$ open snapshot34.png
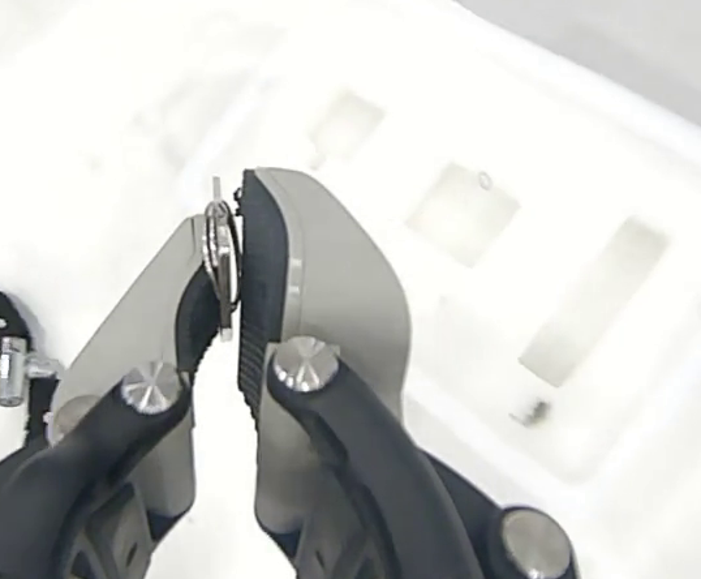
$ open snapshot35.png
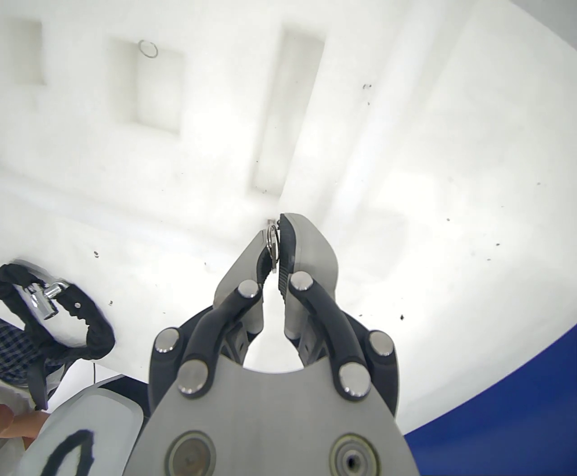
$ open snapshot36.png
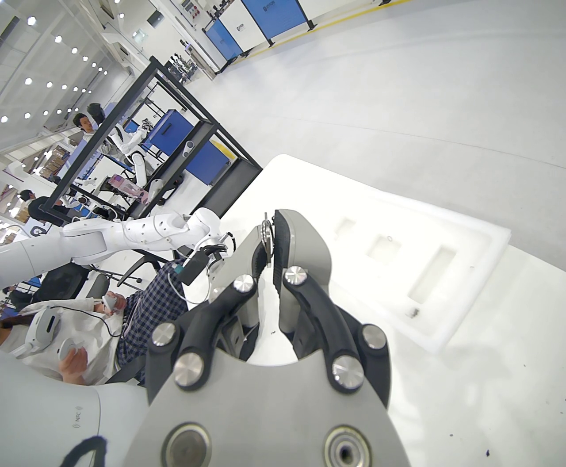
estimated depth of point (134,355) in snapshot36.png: 75.2 cm
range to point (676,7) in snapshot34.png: 99.0 cm
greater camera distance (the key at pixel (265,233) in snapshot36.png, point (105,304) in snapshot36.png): point (105,304) in snapshot36.png
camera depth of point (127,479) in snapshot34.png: 7.9 cm
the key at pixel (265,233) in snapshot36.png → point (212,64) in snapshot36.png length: 604.0 cm
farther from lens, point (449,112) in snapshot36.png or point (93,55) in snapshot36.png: point (93,55) in snapshot36.png
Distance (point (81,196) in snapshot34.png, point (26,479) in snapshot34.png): 43.8 cm
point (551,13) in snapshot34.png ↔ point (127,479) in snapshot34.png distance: 112.0 cm
